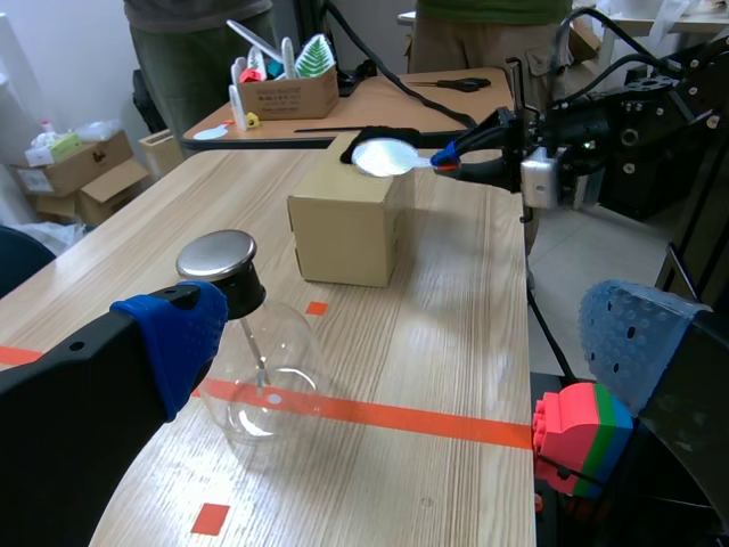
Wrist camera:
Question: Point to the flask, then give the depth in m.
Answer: (260,365), 0.305 m

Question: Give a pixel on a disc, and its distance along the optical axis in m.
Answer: (386,155), 0.483 m

